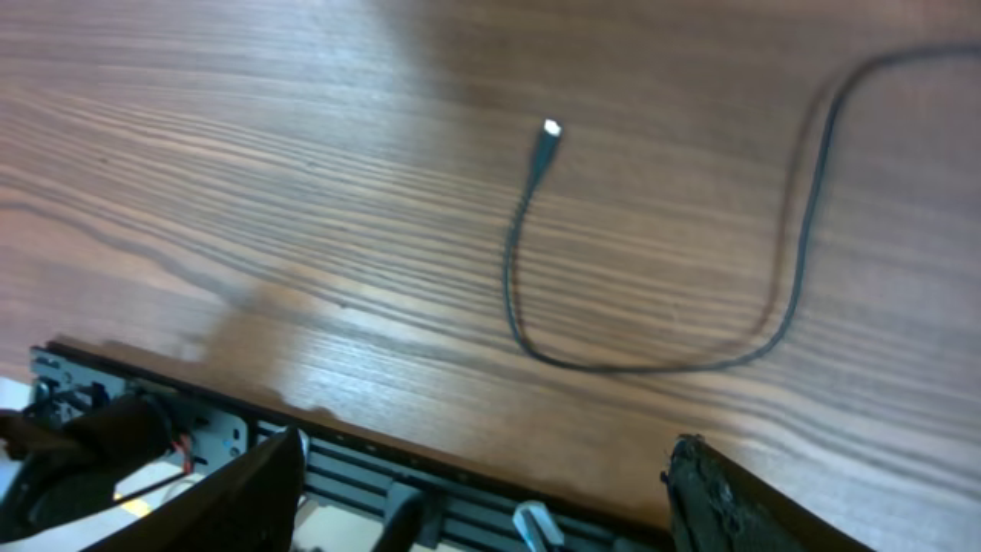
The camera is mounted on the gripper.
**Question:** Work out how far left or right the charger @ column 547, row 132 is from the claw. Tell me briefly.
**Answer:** Around 3.9 centimetres to the right.

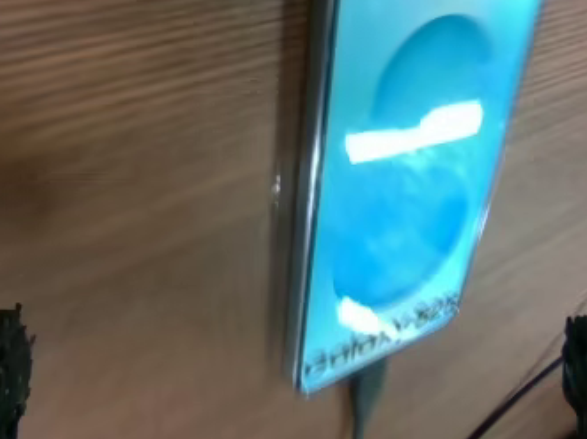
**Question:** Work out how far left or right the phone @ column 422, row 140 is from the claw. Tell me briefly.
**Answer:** Around 3.1 centimetres to the right.

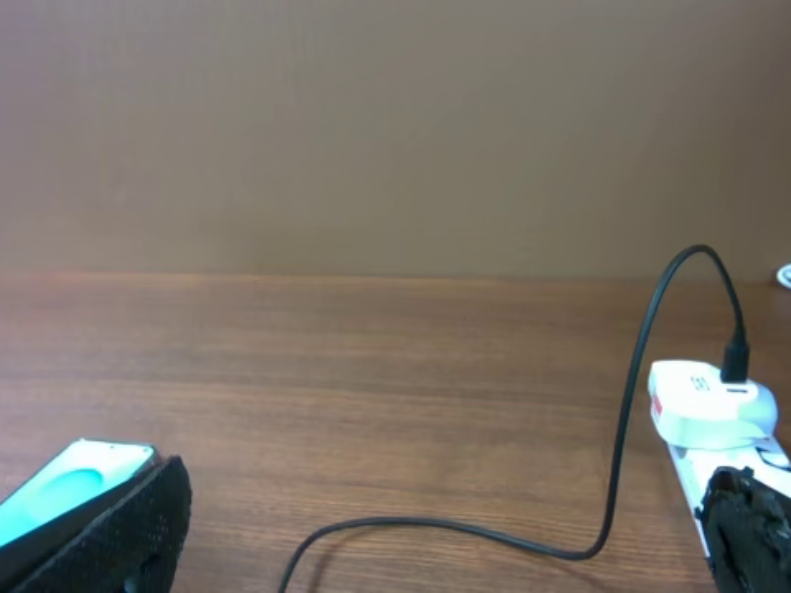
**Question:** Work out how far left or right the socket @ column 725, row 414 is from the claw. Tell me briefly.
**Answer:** Around 16.6 centimetres to the right.

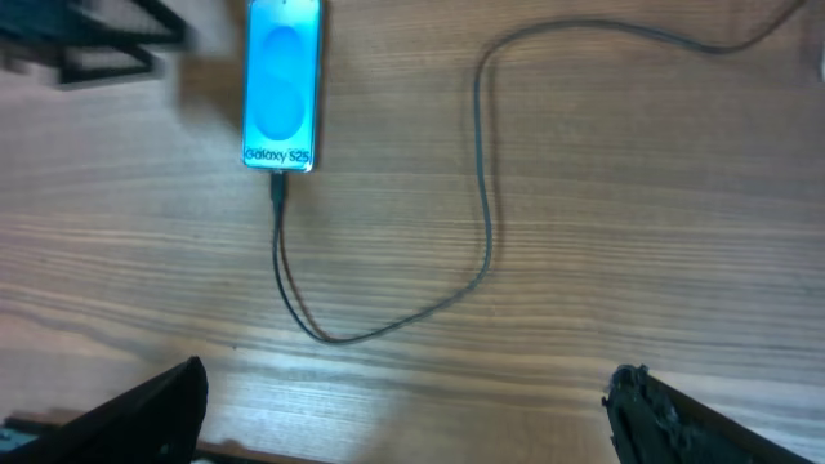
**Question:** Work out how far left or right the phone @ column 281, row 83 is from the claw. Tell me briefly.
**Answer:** Around 11.0 centimetres to the left.

